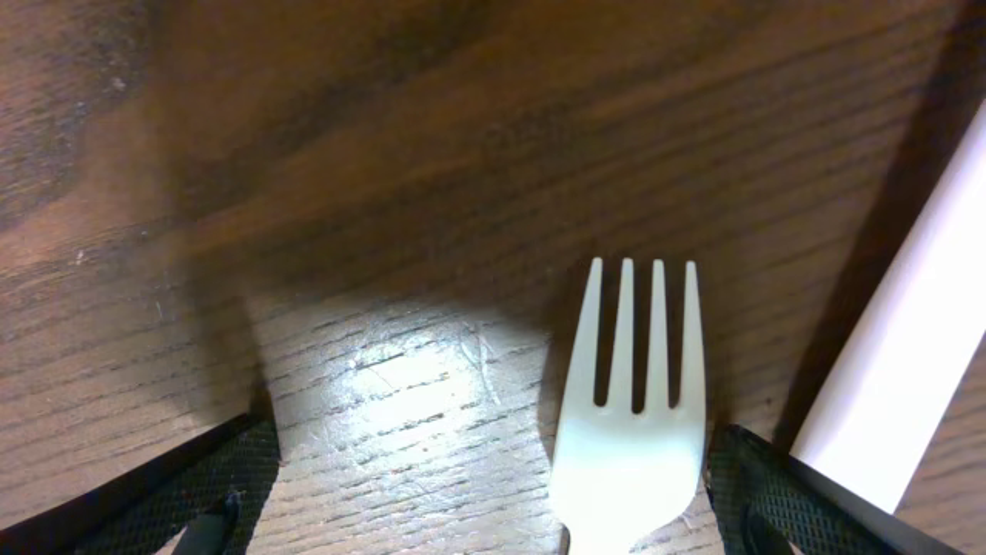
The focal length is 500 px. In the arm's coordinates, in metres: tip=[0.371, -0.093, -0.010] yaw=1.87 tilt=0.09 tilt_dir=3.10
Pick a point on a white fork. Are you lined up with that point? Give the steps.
White fork: at (629, 460)
Going straight down, the gripper lands at: (487, 449)
Error right in the picture ≈ 0.025 m
Error up in the picture ≈ 0.004 m
Picture right, in the arm's axes = (cos(yaw), sin(yaw)) = (cos(1.87), sin(1.87)) = (-0.295, 0.956)
Picture up, in the arm's axes = (-sin(yaw), cos(yaw)) = (-0.956, -0.295)
Move = error right × picture right + error up × picture up = 0.025 × (-0.295, 0.956) + 0.004 × (-0.956, -0.295) = (-0.011, 0.023) m
New position = tip + move = (0.371, -0.093) + (-0.011, 0.023) = (0.360, -0.070) m
Distance to move = √((-0.011)² + 0.023²) = 0.025 m
Lined up (within 0.02 m)? 0.025 ≥ 0.02, so no
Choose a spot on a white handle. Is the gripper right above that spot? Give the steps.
White handle: at (909, 339)
Going straight down, the gripper lands at: (487, 449)
Error right in the picture ≈ 0.068 m
Error up in the picture ≈ 0.028 m
Picture right, in the arm's axes = (cos(yaw), sin(yaw)) = (cos(1.87), sin(1.87)) = (-0.295, 0.956)
Picture up, in the arm's axes = (-sin(yaw), cos(yaw)) = (-0.956, -0.295)
Move = error right × picture right + error up × picture up = 0.068 × (-0.295, 0.956) + 0.028 × (-0.956, -0.295) = (-0.047, 0.057) m
New position = tip + move = (0.371, -0.093) + (-0.047, 0.057) = (0.324, -0.036) m
Distance to move = √((-0.047)² + 0.057²) = 0.074 m
Lined up (within 0.02 m)? 0.074 ≥ 0.02, so no
